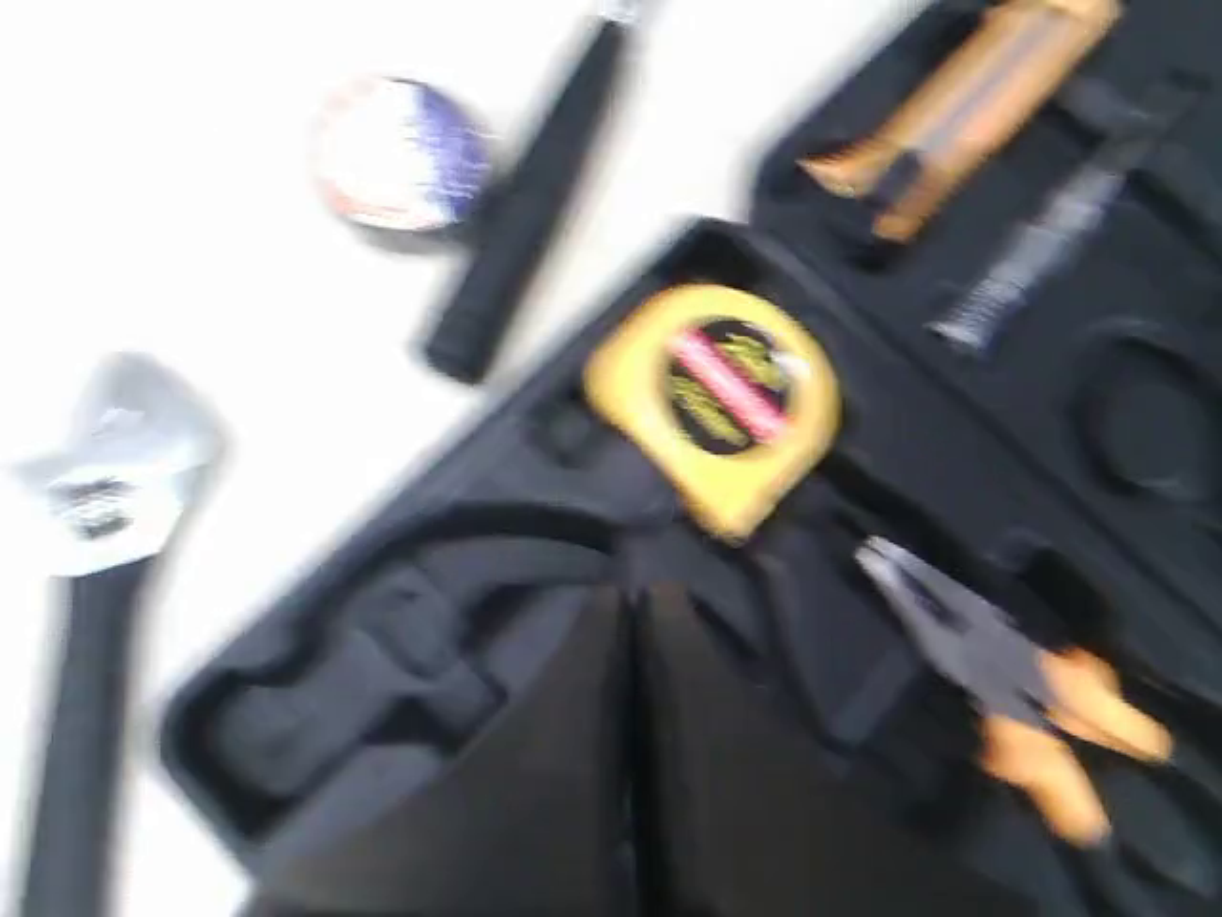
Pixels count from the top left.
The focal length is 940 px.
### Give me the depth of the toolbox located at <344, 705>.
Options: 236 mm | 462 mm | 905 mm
236 mm

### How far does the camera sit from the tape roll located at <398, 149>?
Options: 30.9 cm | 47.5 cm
30.9 cm

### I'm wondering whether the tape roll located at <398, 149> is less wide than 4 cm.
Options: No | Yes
No

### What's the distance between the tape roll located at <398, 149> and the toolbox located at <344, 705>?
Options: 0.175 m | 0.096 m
0.175 m

